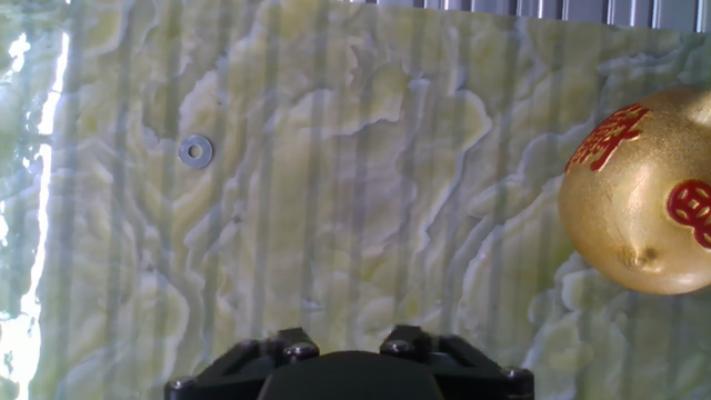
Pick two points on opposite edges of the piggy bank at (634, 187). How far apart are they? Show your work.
True span ≈ 13.0 cm
Opposite edges: (634, 103), (634, 289)
Span in pixels = 289 - 103 = 186 px
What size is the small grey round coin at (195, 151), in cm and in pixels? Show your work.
True span ≈ 2.8 cm
Opposite edges: (184, 140), (208, 164)
Span in pixels = sqrt((208 - 184)^2 + (164 - 140)^2) = 34 px
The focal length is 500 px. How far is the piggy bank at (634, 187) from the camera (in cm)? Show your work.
Depth = focal length * true span / span in pixels = 500 * 13.0 / 186 = 34.9 cm
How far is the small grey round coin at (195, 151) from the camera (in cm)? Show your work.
Depth = focal length * true span / span in pixels = 500 * 2.8 / 34 = 41.2 cm
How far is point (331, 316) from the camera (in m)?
0.42
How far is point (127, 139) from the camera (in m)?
0.41
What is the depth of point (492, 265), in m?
0.43
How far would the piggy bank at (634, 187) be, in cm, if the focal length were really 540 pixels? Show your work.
Depth = focal length * true span / span in pixels = 540 * 13.0 / 186 = 37.7 cm
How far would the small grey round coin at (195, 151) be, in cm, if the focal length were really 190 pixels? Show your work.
Depth = focal length * true span / span in pixels = 190 * 2.8 / 34 = 15.6 cm
